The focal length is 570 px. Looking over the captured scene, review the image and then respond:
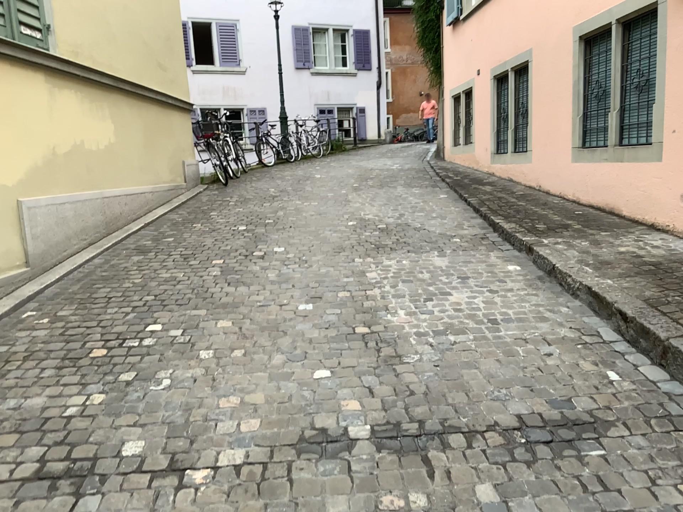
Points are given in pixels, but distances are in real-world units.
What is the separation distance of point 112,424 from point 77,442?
6.3 inches

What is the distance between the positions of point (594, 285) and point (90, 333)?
3.08 m

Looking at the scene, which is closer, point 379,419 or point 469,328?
point 379,419

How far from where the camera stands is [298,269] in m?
4.49

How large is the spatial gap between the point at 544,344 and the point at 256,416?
5.21 feet

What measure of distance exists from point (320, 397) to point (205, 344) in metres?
0.91

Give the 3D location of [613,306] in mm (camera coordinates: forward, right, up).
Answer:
(3248, 1590, -289)

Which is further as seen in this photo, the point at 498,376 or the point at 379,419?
the point at 498,376

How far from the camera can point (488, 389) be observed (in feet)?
8.61

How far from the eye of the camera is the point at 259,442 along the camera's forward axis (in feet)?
7.53

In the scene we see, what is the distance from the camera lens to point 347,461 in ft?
7.09

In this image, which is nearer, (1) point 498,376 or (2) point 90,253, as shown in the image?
(1) point 498,376

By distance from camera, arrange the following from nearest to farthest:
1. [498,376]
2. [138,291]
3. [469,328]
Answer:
[498,376] < [469,328] < [138,291]

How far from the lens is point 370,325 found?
3.39 metres

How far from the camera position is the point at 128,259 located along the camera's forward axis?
192 inches

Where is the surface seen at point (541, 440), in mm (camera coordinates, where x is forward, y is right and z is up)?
(2240, 812, -725)

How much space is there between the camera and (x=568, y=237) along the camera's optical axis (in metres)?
4.82

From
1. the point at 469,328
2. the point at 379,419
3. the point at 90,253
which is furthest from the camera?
the point at 90,253

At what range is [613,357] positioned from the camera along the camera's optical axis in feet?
9.39

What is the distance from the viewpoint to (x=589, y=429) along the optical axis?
230cm

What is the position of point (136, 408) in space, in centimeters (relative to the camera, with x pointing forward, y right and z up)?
(257, -90, -69)

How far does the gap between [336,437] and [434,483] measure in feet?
1.51

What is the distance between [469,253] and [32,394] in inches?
134
